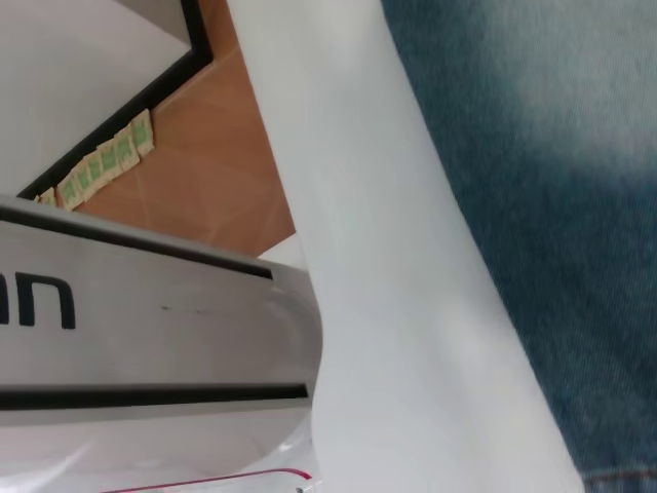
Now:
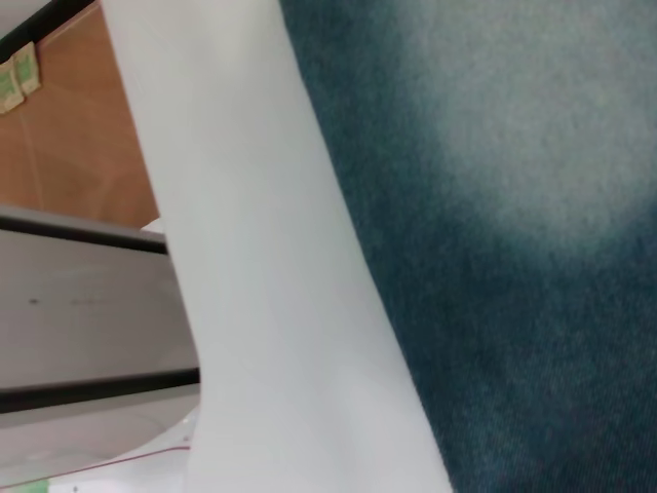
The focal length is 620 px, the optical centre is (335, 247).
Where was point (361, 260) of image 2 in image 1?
[452, 201]
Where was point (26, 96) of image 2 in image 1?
[141, 157]
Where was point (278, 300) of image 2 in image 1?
[380, 243]
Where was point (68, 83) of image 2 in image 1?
[179, 144]
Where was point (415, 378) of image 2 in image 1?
[502, 296]
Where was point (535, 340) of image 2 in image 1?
[610, 252]
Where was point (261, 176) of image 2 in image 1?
[365, 142]
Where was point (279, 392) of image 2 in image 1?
[382, 321]
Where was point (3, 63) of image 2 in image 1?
[122, 129]
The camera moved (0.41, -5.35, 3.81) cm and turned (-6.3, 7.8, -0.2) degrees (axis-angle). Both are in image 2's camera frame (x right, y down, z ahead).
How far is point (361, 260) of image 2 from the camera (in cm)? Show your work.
Same point in image 1: (452, 201)
Lens distortion: small
Without the rotation = (452, 201) rotated by (6.3, -7.8, 0.2) degrees = (367, 133)
Disparity in y = 133 - 260 = -127 px
Pixels from centre = 133 - 247 = -114 px
Depth = (focal length * move down - pixels from centre * move ahead) / disparity = (620 * (-5.35) - (-114) * 3.81) / (-127) = (-3317 - (-434.34)) / (-127) = -2882.66 / (-127) = 22.7 cm
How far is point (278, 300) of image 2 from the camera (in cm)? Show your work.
Same point in image 1: (380, 243)
Lens distortion: small
Without the rotation = (380, 243) rotated by (6.3, -7.8, 0.2) degrees = (296, 174)
Disparity in y = 174 - 300 = -126 px
Pixels from centre = 174 - 247 = -73 px
Depth = (focal length * move down - pixels from centre * move ahead) / disparity = (620 * (-5.35) - (-73) * 3.81) / (-126) = (-3317 - (-278.13)) / (-126) = -3038.87 / (-126) = 24.1 cm
